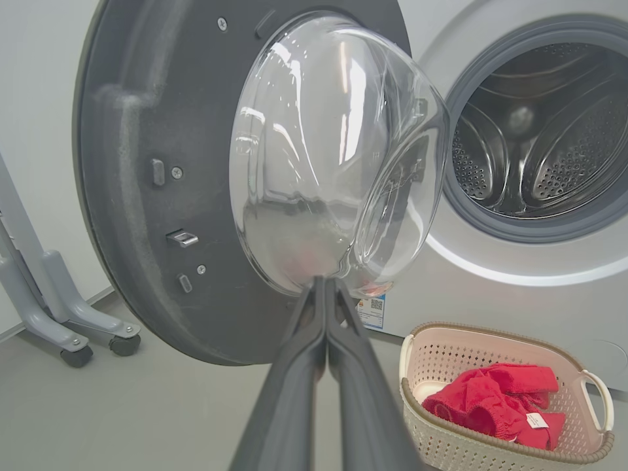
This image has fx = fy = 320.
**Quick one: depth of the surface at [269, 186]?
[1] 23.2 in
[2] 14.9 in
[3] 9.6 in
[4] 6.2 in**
3

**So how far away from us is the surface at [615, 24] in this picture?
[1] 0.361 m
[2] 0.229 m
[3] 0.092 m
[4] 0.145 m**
1

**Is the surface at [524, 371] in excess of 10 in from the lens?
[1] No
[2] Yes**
2

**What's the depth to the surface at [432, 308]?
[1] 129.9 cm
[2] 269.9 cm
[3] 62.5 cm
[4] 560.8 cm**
3

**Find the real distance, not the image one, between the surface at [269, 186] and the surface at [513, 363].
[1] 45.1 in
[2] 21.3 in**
2

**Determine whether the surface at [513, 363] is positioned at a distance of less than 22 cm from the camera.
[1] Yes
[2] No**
2

